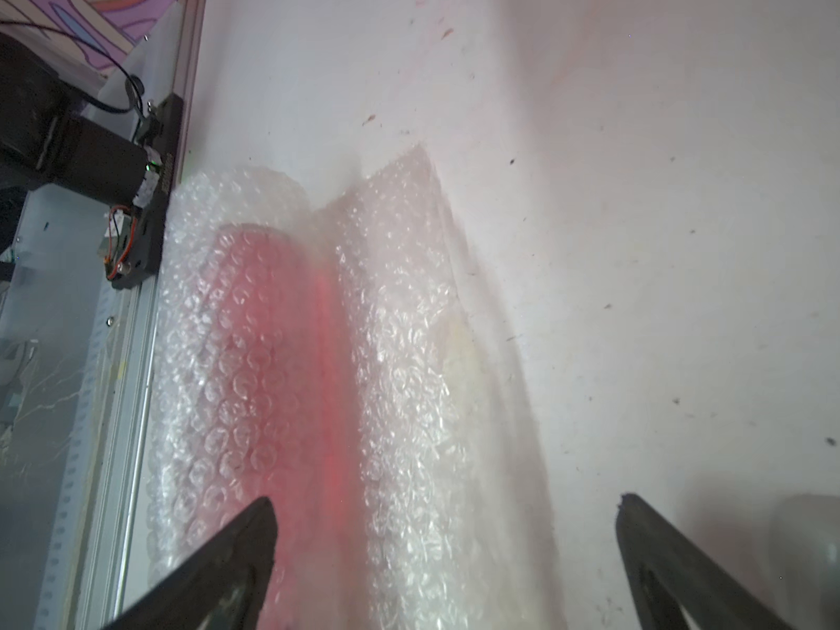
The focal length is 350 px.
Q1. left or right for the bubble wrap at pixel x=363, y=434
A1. left

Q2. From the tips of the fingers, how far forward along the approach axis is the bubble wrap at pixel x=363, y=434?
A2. 6.9 cm

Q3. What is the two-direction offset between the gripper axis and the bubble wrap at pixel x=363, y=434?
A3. left: 4.5 cm, down: 4.0 cm

